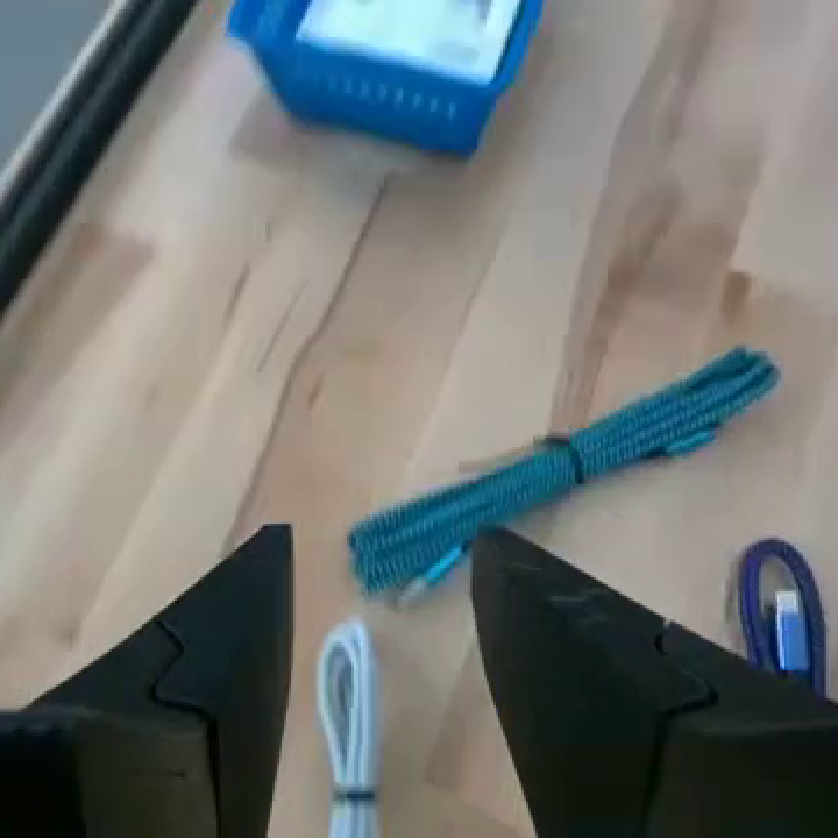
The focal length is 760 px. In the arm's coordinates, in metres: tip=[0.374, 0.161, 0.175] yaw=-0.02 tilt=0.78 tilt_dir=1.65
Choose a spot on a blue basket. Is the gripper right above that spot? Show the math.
Blue basket: pixel (343, 89)
Where the gripper would land: (397, 679)
Offset right in the image ≈ -0.012 m
Offset up in the image ≈ 0.234 m
Image right, in the arm's axes = (cos(yaw), sin(yaw)) = (cos(-0.02), sin(-0.02)) = (1.000, -0.020)
Image up, in the arm's axes = (-sin(yaw), cos(yaw)) = (0.020, 1.000)
Move = offset right · image right + offset up · image up = -0.012 · (1.000, -0.020) + 0.234 · (0.020, 1.000) = (-0.007, 0.234) m
New position = tip + move = (0.374, 0.161) + (-0.007, 0.234) = (0.367, 0.395) m
Distance to move = √((-0.007)² + 0.234²) = 0.234 m
Lined up (within 0.02 m)? 0.234 ≥ 0.02, so no
